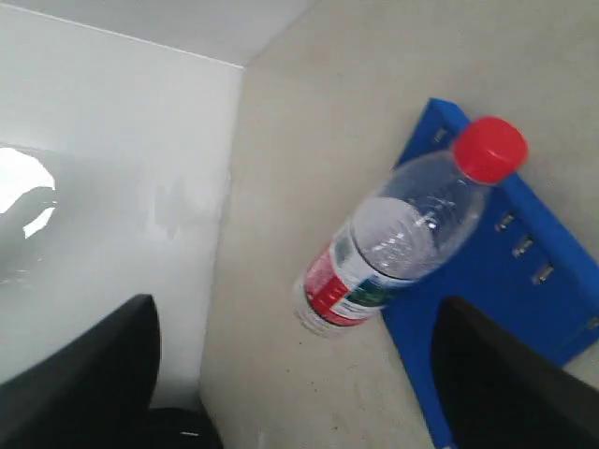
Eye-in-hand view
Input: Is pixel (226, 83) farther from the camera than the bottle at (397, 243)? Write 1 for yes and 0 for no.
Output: 1
